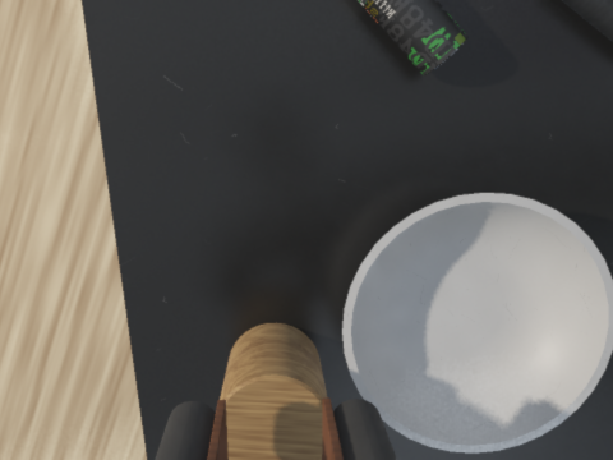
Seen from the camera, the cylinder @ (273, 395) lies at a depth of 15.3 centimetres.
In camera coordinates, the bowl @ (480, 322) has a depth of 20.0 centimetres.
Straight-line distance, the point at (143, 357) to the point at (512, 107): 17.1 centimetres.
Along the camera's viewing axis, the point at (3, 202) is 18.5 centimetres out.
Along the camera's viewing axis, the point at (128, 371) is 19.9 centimetres out.
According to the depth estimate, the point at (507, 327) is 20.1 centimetres from the camera.
